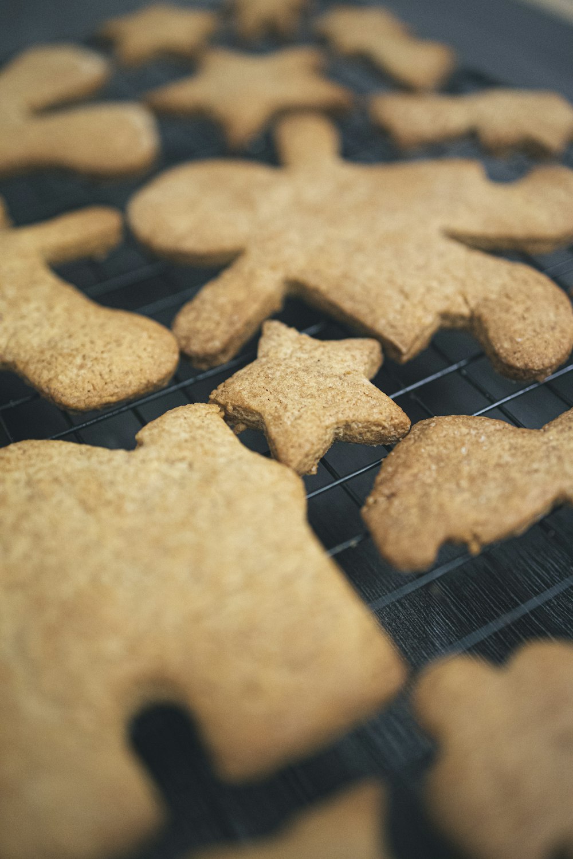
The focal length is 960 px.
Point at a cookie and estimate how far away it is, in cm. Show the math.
Pixel: (251, 90)
Endpoints: (146, 101), (349, 90)
Size in pixels = sqrt((349 - 146)^2 + (101 - 90)^2) = 203 px
Physical size: about 7.2 cm
Depth = focal length * physical size / size in pixels = 960 * 7.2 / 203 = 34.0 cm
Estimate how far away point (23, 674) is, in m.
0.21
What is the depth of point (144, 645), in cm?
21.4
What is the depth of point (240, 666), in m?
0.21
